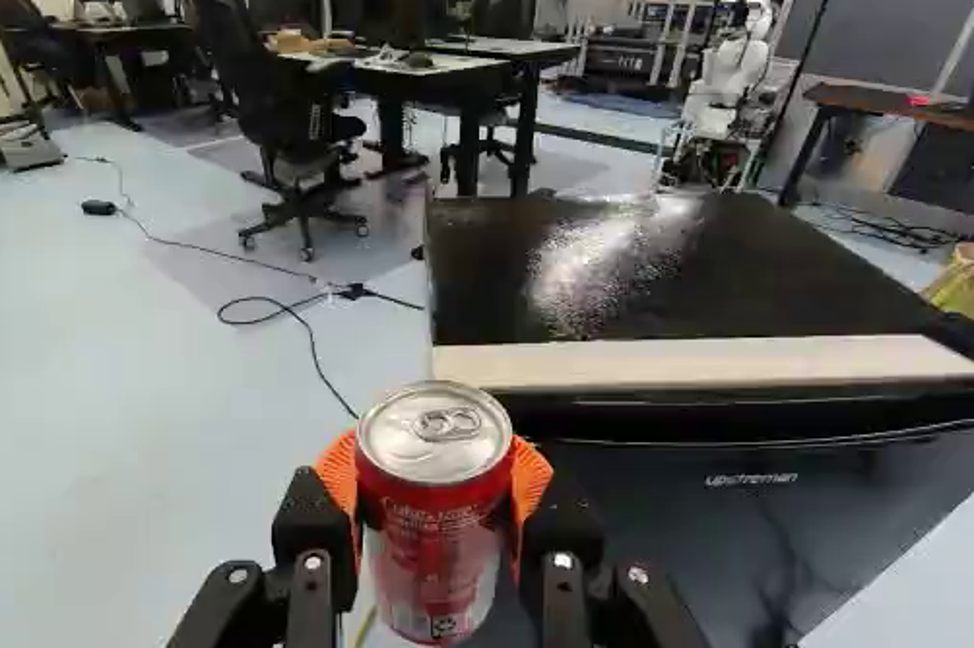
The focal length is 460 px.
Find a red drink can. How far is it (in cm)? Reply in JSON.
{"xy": [441, 563], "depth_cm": 16.8}
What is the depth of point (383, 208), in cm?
273.3
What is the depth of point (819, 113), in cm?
241.8
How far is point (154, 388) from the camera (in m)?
1.503
